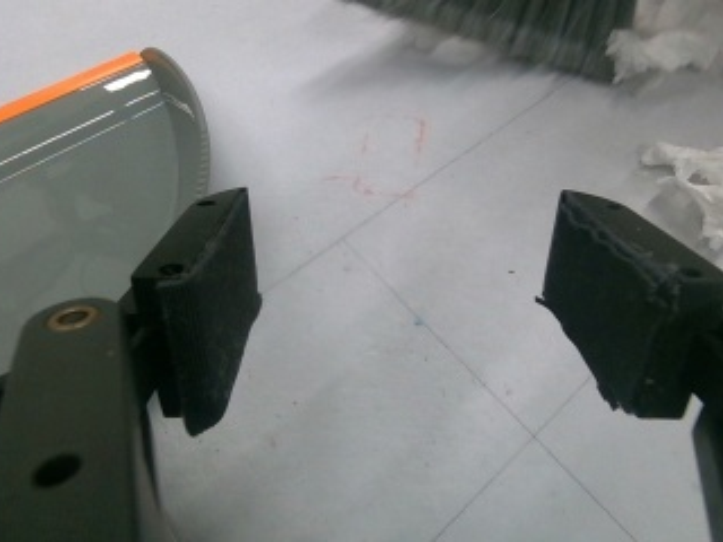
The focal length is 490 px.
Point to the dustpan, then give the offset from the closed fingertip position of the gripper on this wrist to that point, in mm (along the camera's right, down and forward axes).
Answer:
[30, 193], offset (-134, -25, 82)

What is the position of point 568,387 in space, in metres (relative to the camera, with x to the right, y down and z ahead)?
(0.066, 0.037, 0.155)

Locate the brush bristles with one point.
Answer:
[525, 23]

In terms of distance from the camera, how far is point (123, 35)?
23.7 cm

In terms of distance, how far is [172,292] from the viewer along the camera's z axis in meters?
0.077

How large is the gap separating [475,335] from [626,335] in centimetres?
8.1

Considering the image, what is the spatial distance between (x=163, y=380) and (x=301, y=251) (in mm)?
101

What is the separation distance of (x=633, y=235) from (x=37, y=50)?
26.5cm

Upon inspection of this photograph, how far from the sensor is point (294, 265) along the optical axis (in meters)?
0.177

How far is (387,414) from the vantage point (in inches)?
5.95

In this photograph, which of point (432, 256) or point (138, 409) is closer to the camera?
point (138, 409)

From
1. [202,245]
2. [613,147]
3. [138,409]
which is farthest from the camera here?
[613,147]

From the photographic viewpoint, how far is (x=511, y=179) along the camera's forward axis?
0.195m

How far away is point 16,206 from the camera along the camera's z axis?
0.613 ft

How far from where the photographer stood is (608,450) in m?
0.145

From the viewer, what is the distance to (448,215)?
0.187m

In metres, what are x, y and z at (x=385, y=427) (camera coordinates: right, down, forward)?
(0.007, 0.048, 0.149)

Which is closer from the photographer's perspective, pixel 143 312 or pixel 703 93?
pixel 143 312

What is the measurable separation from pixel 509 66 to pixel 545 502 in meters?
0.185
